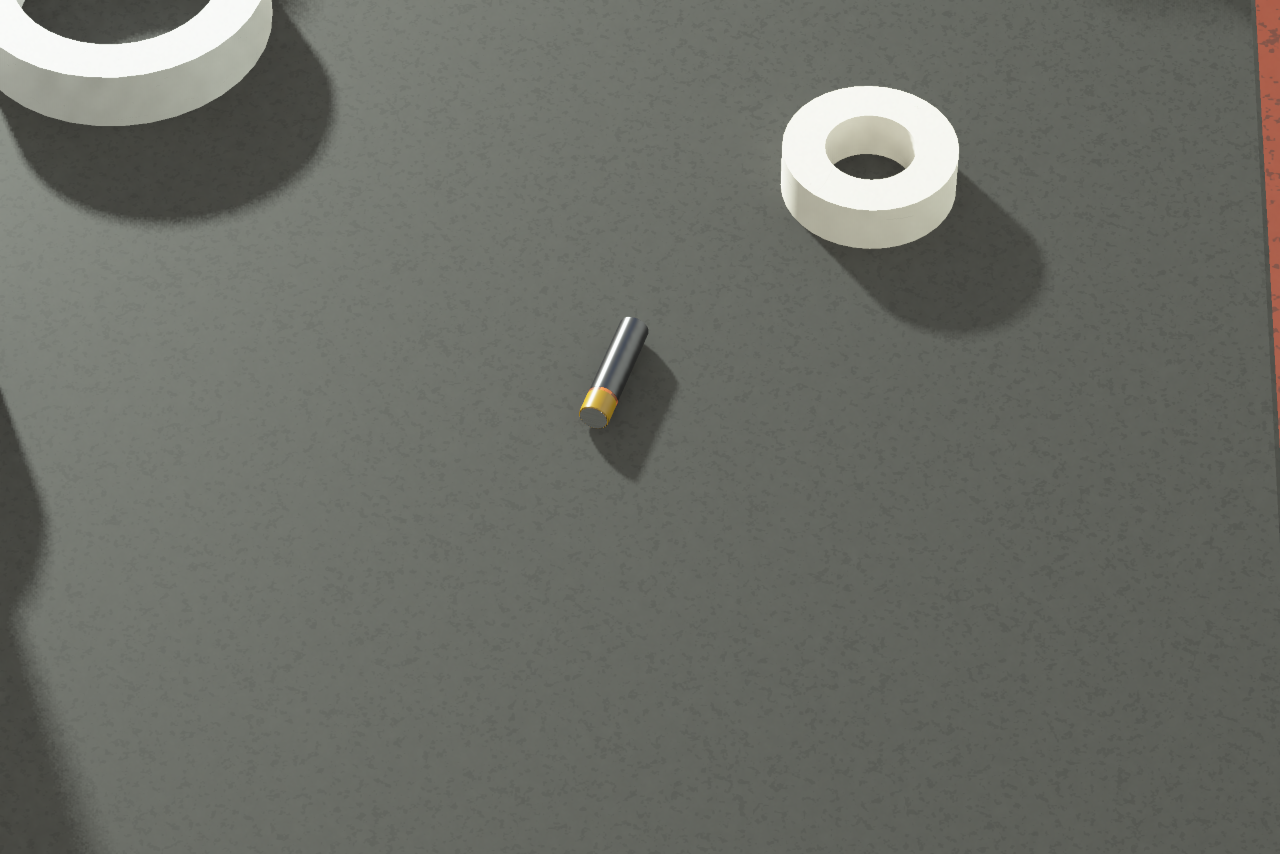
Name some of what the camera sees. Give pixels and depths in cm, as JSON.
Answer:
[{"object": "battery", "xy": [613, 372], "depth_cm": 152.2}]

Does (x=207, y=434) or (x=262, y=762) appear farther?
(x=207, y=434)

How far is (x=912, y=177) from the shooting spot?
1.572m

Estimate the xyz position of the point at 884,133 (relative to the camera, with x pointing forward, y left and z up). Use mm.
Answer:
(1598, -86, 104)

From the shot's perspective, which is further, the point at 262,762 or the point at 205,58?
the point at 205,58

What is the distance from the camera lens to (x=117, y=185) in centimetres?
159.4

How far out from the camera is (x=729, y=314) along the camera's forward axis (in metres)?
1.554

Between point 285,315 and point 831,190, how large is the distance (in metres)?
0.194

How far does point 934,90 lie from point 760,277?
0.113 metres

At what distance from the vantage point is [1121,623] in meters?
1.463

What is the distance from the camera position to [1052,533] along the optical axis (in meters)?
1.489

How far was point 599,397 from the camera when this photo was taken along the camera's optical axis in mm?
1514

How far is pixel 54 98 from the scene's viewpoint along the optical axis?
5.279 ft

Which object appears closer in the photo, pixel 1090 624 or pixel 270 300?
pixel 1090 624

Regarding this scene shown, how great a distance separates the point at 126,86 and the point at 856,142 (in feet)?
0.850

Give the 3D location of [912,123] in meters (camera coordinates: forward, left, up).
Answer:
(1.590, -0.096, 0.107)

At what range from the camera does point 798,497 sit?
149.9cm

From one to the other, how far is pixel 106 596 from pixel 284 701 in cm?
7.4
